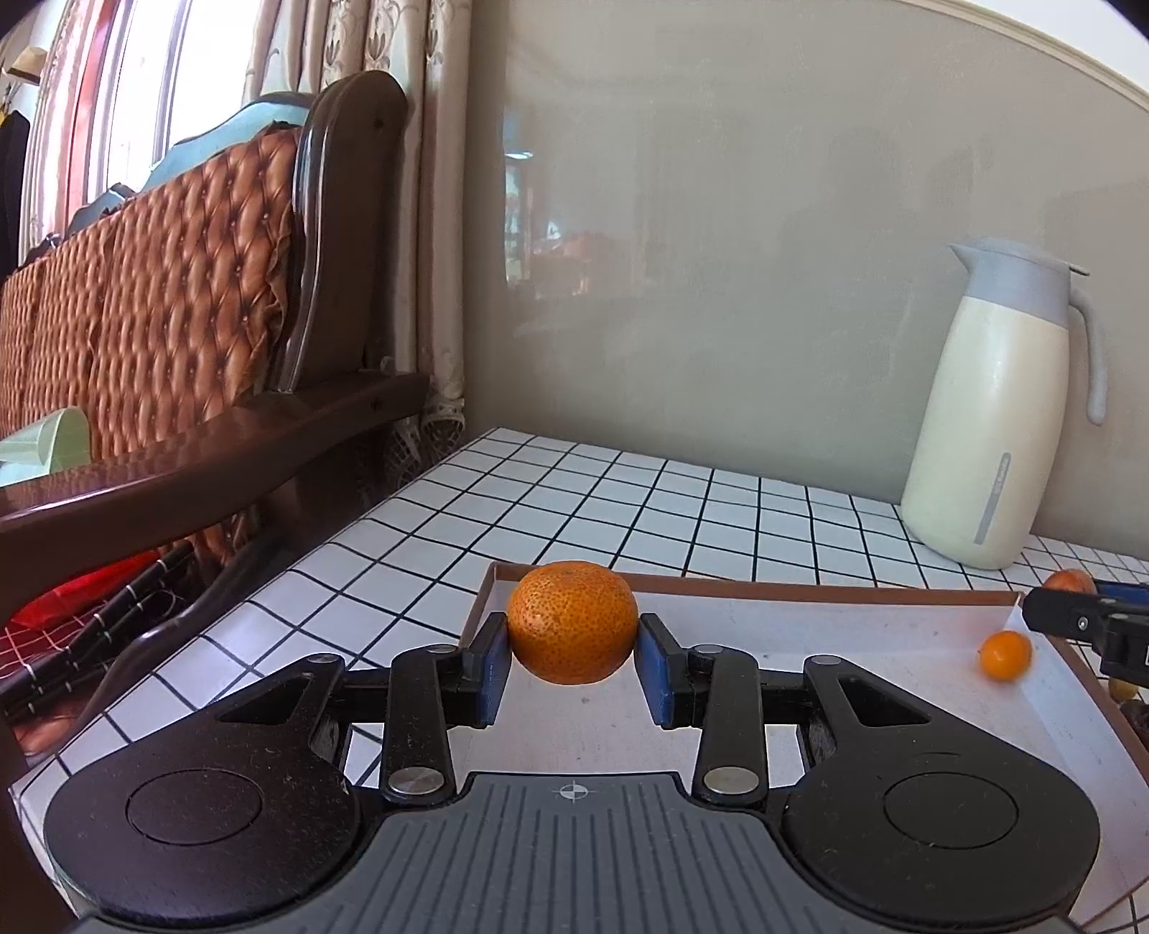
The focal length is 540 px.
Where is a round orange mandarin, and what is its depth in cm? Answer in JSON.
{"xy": [572, 621], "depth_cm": 13.5}
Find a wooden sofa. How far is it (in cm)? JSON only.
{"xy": [179, 302], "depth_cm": 46.2}
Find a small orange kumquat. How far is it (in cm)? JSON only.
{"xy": [1005, 654], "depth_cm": 23.7}
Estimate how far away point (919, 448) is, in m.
0.408
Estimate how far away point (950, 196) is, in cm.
37.4
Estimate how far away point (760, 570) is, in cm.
36.5
